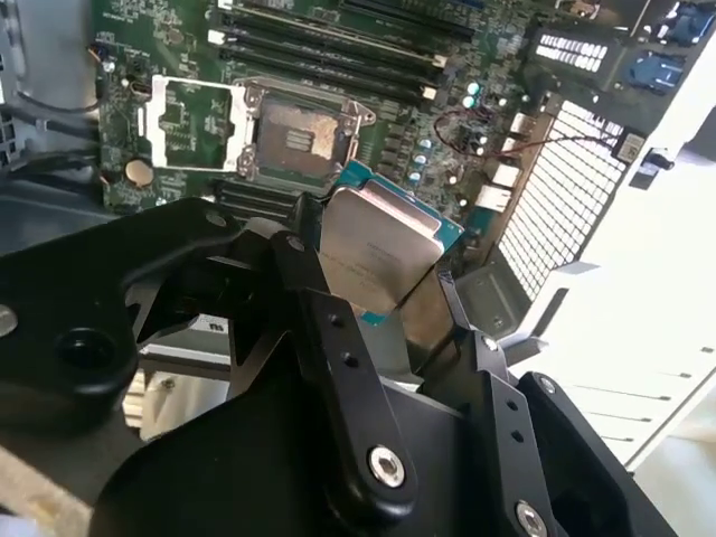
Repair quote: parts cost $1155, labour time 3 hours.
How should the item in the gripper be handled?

By its edges, without touching the contacts

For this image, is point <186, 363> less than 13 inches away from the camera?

yes

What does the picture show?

A black robotic gripper holds a computer processor over a green motherboard with an open socket inside a computer case.

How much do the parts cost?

The parts cost $1155.

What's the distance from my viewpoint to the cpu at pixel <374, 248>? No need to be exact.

The camera is 6 inches from the cpu at pixel <374, 248>.

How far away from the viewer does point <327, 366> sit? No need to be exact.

Somewhere near 3 inches.

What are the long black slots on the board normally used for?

Holding memory modules or expansion cards

